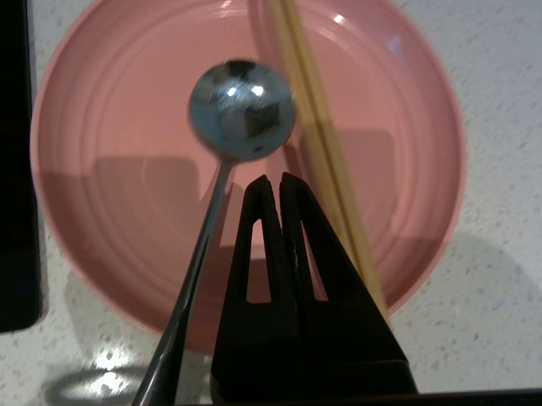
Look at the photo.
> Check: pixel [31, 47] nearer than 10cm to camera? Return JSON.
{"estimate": false}
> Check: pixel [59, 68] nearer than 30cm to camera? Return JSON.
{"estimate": true}
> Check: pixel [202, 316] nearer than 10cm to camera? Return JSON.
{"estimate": false}
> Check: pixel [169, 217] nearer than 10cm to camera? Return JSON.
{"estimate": false}
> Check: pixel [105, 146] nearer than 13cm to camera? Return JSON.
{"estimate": false}
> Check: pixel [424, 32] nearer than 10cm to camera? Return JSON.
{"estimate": false}
